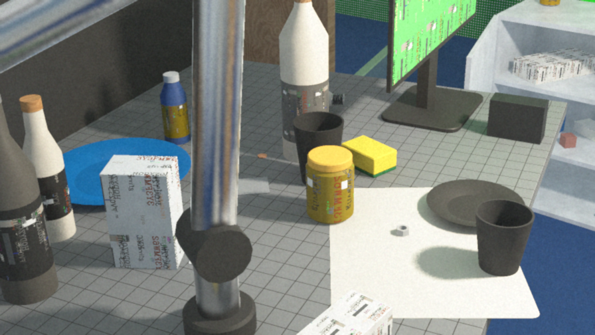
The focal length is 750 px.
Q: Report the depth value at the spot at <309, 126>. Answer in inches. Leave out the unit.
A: 52.4
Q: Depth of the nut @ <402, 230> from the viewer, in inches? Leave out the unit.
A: 45.7
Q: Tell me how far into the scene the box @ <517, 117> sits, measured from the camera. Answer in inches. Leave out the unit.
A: 56.9
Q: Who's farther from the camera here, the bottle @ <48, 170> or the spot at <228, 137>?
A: bottle @ <48, 170>
